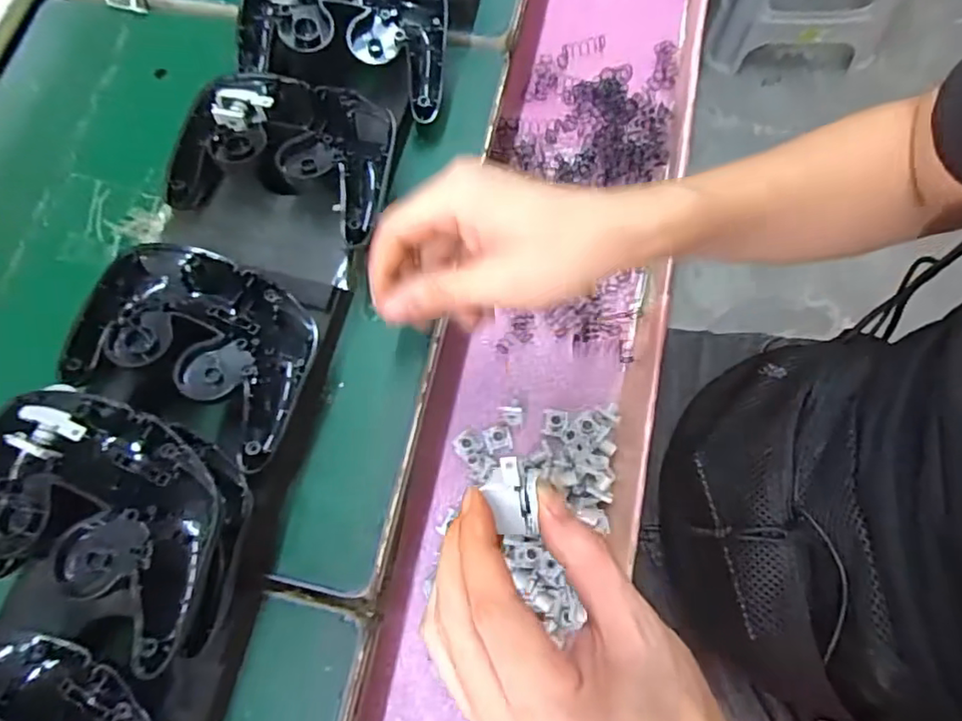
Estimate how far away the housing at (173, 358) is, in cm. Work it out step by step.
Opposite edges: (90, 293), (299, 395)
Actual size ≈ 13.9 cm
Apparent size = √((299 − 90)² + (395 − 293)²) = 233 px
Focal length ≈ 590 px
Distance = focal length × actual size / apparent size = 590 × 13.9 / 233 = 35.2 cm
